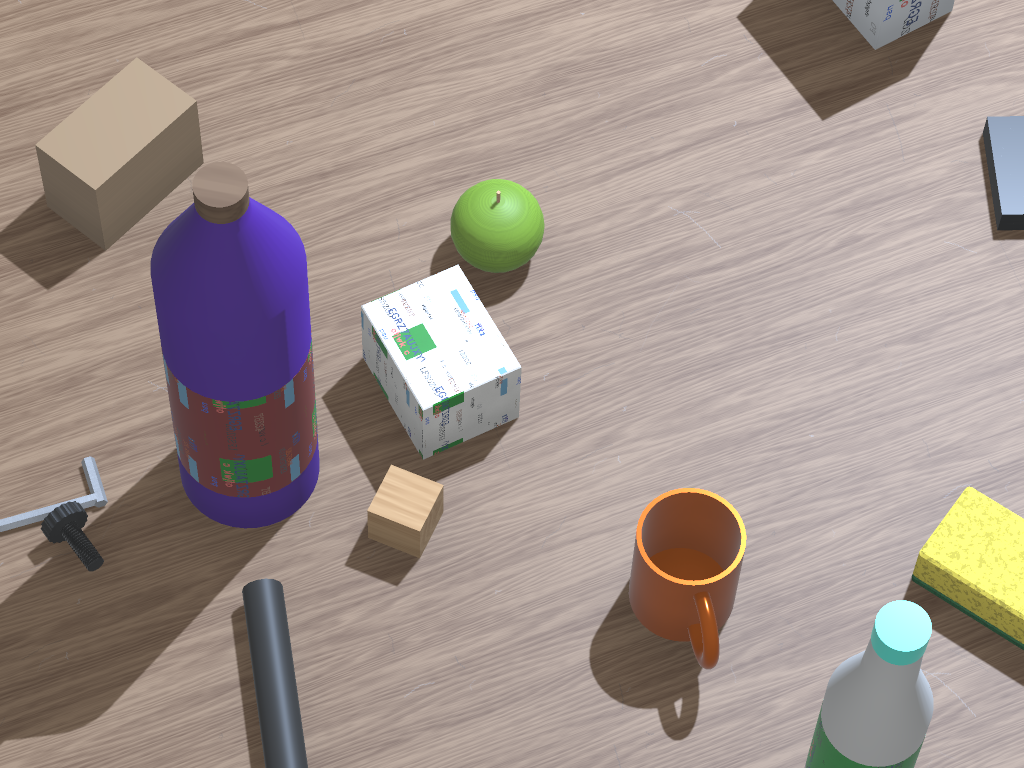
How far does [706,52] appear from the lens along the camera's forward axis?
79.08 inches

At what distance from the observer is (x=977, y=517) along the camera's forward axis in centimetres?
178.3

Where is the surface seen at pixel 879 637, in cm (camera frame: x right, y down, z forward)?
(19.3, 13.3, 152.2)

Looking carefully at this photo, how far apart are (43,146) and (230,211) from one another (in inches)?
13.65

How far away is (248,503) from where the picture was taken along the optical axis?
5.840 feet

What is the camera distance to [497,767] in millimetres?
1728

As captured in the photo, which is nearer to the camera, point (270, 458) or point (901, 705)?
point (901, 705)

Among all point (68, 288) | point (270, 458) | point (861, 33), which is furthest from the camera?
point (861, 33)

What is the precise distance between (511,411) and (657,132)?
250mm

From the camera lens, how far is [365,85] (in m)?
1.986

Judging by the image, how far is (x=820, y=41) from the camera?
6.615ft

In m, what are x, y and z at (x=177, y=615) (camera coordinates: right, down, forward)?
(-0.205, 0.142, 1.775)

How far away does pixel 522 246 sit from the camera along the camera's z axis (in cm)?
187.3

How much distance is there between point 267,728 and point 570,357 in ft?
1.085

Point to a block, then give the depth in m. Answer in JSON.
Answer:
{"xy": [120, 153], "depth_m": 1.866}

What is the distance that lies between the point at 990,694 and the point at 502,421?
35.0cm

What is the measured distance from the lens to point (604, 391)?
1.865m

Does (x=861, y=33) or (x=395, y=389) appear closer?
(x=395, y=389)

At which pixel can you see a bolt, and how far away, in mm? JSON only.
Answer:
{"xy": [71, 532], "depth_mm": 1781}
